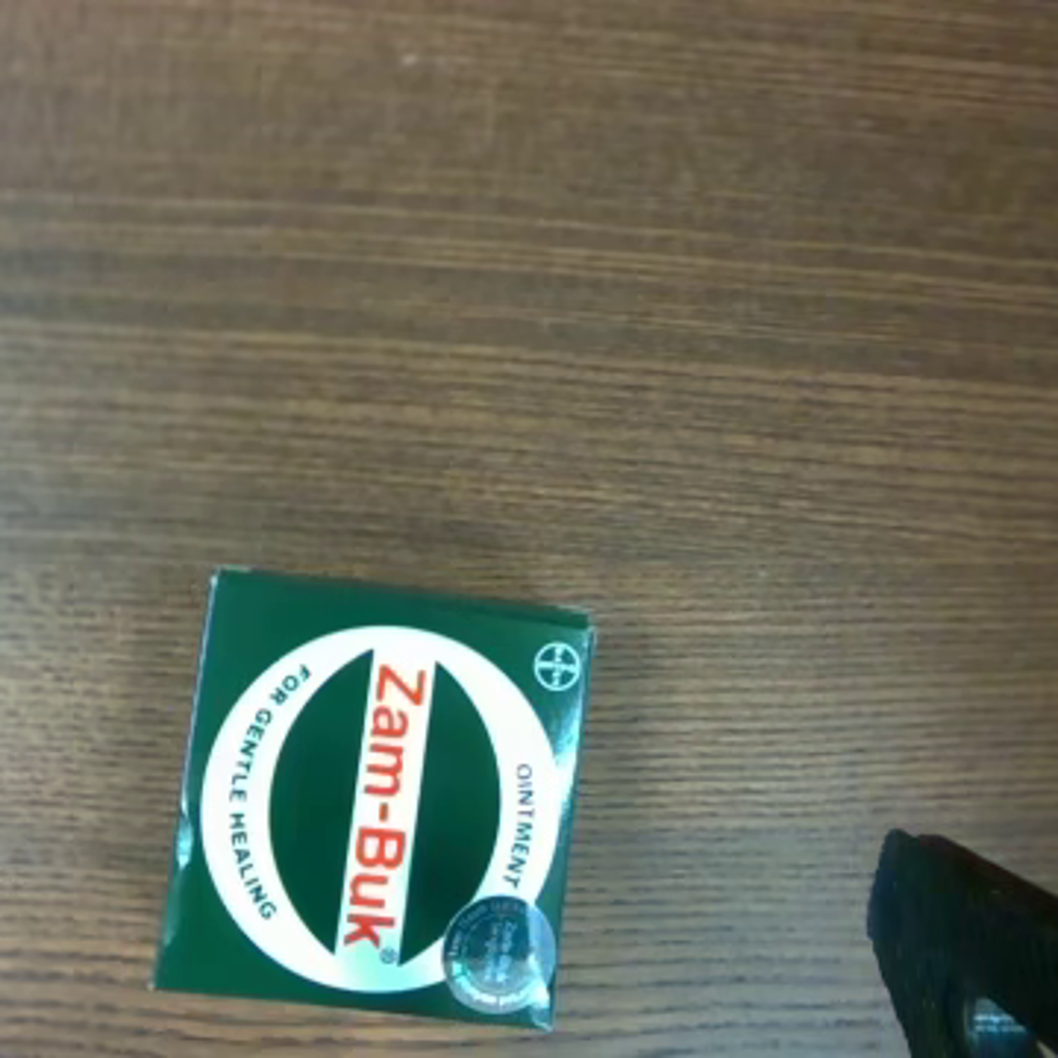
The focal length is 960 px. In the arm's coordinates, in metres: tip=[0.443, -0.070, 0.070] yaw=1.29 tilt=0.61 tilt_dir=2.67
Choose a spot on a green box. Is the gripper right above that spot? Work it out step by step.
Green box: pixel (368, 883)
Where the gripper would land: (395, 811)
Error right in the picture ≈ -0.004 m
Error up in the picture ≈ -0.011 m
Picture right, in the arm's axes = (cos(yaw), sin(yaw)) = (cos(1.29), sin(1.29)) = (0.277, 0.961)
Picture up, in the arm's axes = (-sin(yaw), cos(yaw)) = (-0.961, 0.277)
Move = error right × picture right + error up × picture up = -0.004 × (0.277, 0.961) + (-0.011) × (-0.961, 0.277) = (0.009, -0.007) m
New position = tip + move = (0.443, -0.070) + (0.009, -0.007) = (0.452, -0.077) m
Length of the move = √(0.009² + (-0.007)²) = 0.011 m
Lined up (within 0.02 m)? 0.011 < 0.02, so yes
